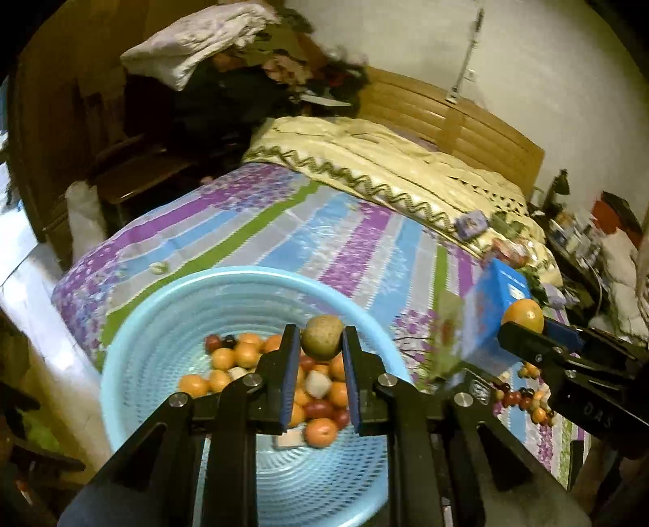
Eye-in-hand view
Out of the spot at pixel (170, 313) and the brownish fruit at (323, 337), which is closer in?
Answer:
The brownish fruit at (323, 337).
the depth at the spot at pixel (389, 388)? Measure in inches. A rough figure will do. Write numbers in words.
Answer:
Three inches.
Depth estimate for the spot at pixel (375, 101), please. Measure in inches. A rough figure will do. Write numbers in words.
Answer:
Fifty-eight inches.
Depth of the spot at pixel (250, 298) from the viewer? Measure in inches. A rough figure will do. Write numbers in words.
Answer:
Fourteen inches.
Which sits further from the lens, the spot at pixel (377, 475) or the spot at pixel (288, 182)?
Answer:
The spot at pixel (288, 182).
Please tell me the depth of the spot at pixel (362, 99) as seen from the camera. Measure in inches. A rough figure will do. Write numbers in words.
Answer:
Fifty-nine inches.
